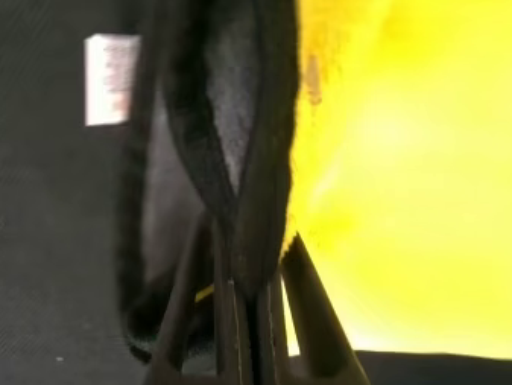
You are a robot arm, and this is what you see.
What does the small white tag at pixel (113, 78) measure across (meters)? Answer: 0.016 meters
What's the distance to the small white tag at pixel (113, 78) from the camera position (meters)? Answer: 0.162 meters
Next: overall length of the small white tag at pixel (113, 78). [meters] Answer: 0.028 meters
